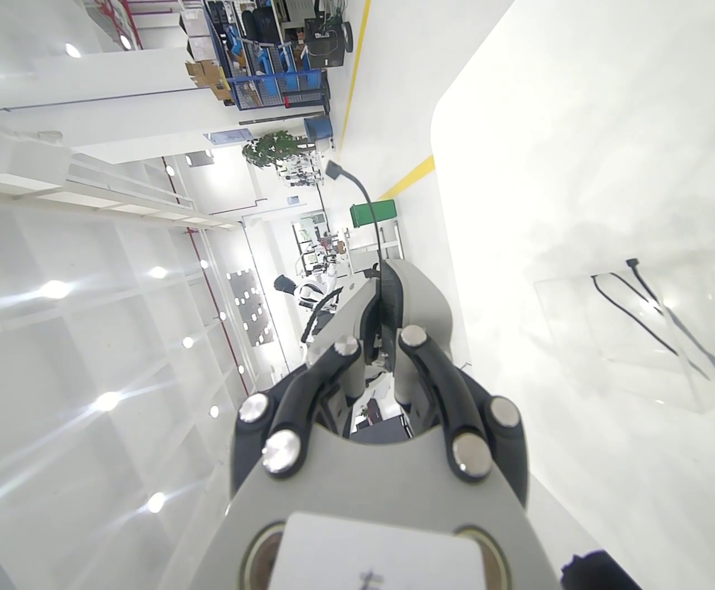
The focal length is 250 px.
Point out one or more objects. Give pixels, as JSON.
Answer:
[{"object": "clear flat sheet", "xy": [614, 341]}, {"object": "black zip tie", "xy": [377, 228]}]

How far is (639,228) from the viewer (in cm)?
18.2

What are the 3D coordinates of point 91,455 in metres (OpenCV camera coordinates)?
(-3.754, 2.347, 3.231)

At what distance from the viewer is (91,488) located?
10.148 ft

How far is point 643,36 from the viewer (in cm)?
15.6

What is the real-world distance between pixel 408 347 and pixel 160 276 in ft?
22.273

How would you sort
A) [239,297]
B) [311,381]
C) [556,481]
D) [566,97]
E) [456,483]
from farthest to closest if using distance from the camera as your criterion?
[239,297], [556,481], [566,97], [311,381], [456,483]

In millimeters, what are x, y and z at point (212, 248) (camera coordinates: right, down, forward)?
(-4451, -724, 6639)

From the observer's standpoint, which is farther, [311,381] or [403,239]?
[403,239]

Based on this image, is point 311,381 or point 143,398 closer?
point 311,381

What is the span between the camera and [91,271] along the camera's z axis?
13.071 feet

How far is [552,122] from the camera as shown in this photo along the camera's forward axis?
22.5 cm

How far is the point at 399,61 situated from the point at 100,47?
6.059 meters

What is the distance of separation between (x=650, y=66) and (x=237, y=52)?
17.724ft

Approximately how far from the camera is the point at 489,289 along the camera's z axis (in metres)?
0.371

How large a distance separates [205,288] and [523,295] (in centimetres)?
759.6

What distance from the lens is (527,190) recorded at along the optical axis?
0.873 ft

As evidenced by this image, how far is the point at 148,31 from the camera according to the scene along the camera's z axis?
4747 millimetres
